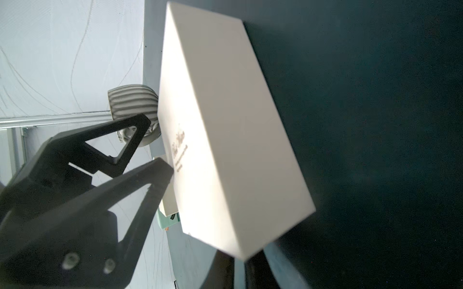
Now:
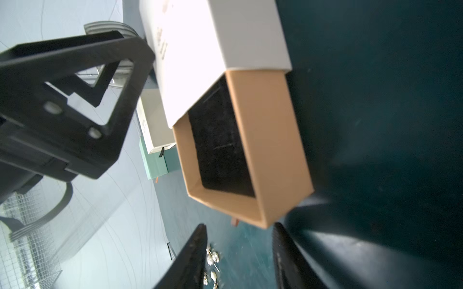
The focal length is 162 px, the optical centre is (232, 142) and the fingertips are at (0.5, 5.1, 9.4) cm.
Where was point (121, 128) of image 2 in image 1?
[135, 251]
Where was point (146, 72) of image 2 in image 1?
[164, 189]
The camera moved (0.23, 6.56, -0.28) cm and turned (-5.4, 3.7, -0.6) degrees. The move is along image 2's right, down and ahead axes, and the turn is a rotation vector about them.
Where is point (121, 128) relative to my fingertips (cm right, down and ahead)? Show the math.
Same point in image 1: (135, 251)
Lens distortion: small
Without the rotation = (135, 251) rotated by (5.4, -3.7, 0.6) degrees = (125, 233)
Shift in y = 233 - 128 = 105 px
Pixels from centre = 233 - 142 = 91 px
Depth = (focal length · move down - pixels from centre · move ahead) / shift = (162 · 6.56 - 91 · (-0.28)) / 105 = (1062.72 - (-25.48)) / 105 = 1088.2 / 105 = 10.4 cm
Right of the camera = (x - centre x) · depth / focal length = (121 - 232) · 10.4 / 162 = -7.1 cm
Down from the camera = (y - centre y) · depth / focal length = (128 - 142) · 10.4 / 162 = -0.9 cm
From the fingertips = (right, down, depth) - fingertips = (-7.1, -0.9, 10.4) - (0.5, 5.1, 9.4) = (-7.6, -6.0, 1.0) cm
Would the fingertips close on that exact spot? no
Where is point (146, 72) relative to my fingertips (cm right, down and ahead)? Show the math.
Same point in image 1: (164, 189)
Lens distortion: small
Without the rotation = (164, 189) rotated by (5.4, -3.7, 0.6) degrees = (153, 173)
Shift in y = 173 - 72 = 101 px
Pixels from centre = 173 - 142 = 31 px
Depth = (focal length · move down - pixels from centre · move ahead) / shift = (162 · 6.56 - 31 · (-0.28)) / 101 = (1062.72 - (-8.68)) / 101 = 1071.4 / 101 = 10.6 cm
Right of the camera ≈ -5.6 cm
Down from the camera ≈ -4.3 cm
From the fingertips = (right, down, depth) - fingertips = (-5.6, -4.3, 10.6) - (0.5, 5.1, 9.4) = (-6.1, -9.4, 1.2) cm
Would the fingertips close on that exact spot? no
